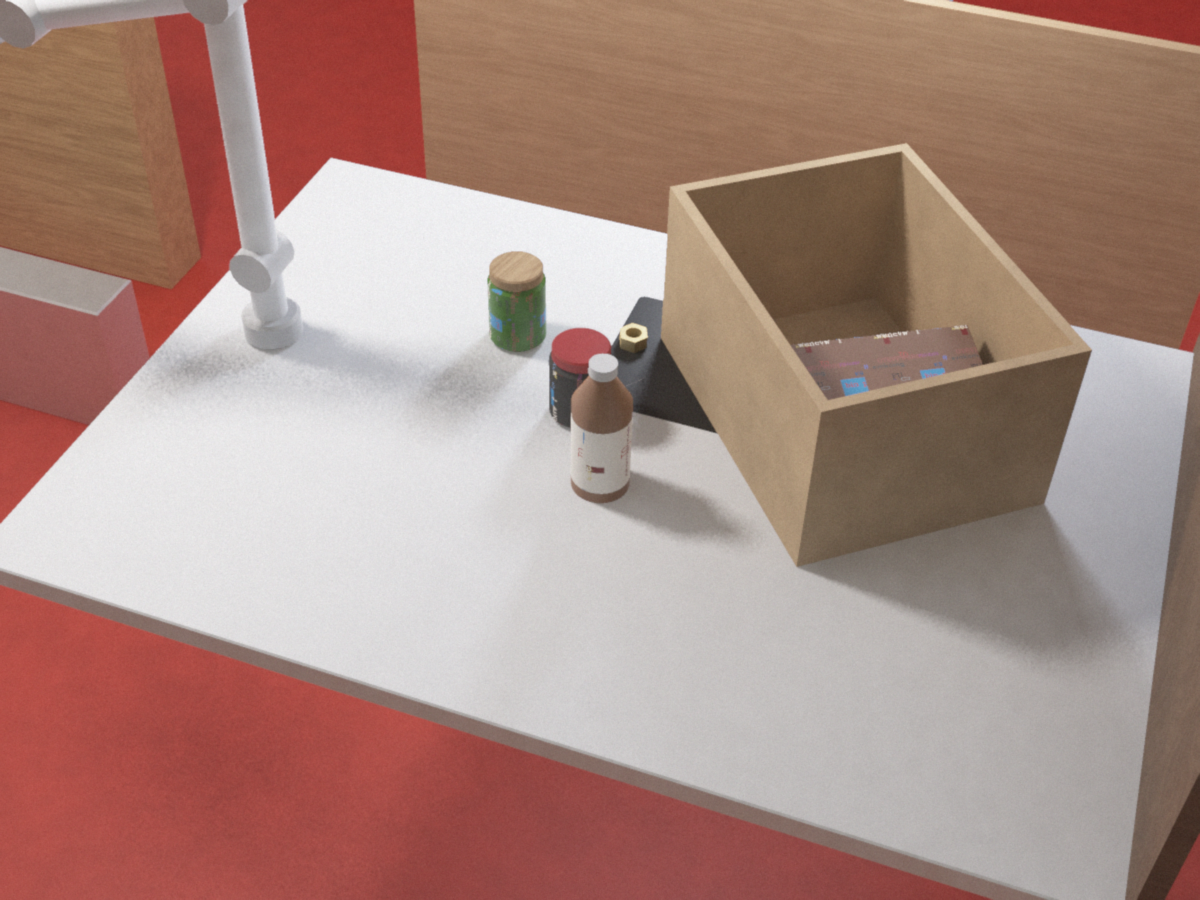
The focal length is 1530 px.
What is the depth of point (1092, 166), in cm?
211.5
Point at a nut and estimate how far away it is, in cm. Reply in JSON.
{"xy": [633, 338], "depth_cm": 185.8}
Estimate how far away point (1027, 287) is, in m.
1.612
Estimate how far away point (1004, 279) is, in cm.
164.4
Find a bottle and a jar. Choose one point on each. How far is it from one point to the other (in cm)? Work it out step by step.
Bottle: at (601, 433), depth: about 160.6 cm
Jar: at (516, 301), depth: about 180.2 cm
Offset in the image plane: about 18.6 cm
Depth offset = 180.2 - 160.6 = 19.6 cm
Distance = sqrt(offset in the image plane^2 + depth offset^2) = sqrt(18.6^2 + 19.6^2) = 27.0 cm
